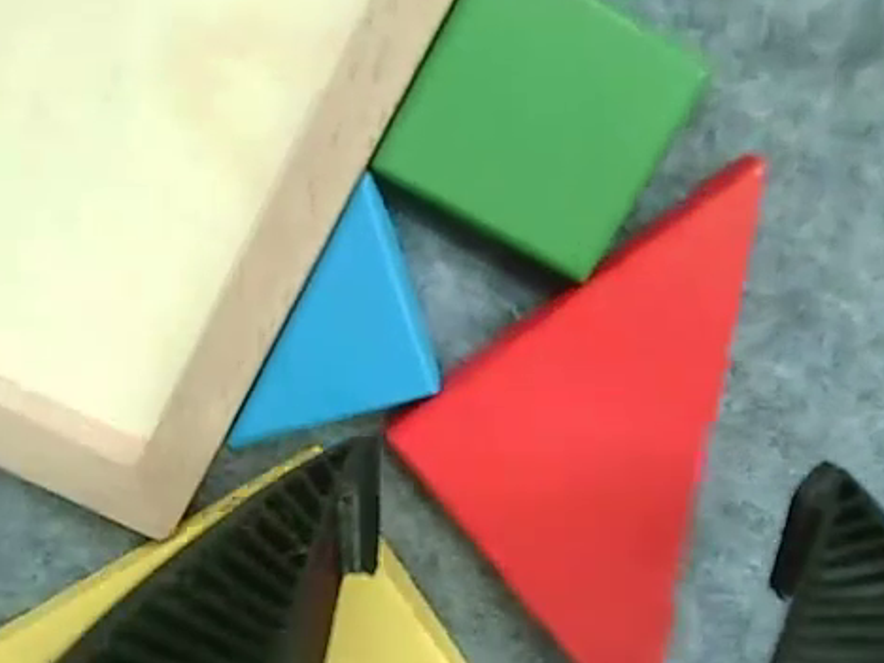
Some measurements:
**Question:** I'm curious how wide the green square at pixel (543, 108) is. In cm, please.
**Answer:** Close to 3.5 centimeters.

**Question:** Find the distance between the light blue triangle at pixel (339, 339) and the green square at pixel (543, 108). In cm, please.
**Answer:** Just about 4.4 centimeters.

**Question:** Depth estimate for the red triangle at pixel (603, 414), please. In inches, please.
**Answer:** I'd say 5.0 inches.

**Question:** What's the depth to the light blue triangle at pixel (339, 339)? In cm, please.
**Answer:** I'd say 12.6 centimeters.

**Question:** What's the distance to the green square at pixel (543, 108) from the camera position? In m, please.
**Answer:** Maybe 0.117 meters.

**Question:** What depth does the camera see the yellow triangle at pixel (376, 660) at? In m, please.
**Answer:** Roughly 0.136 meters from the viewpoint.

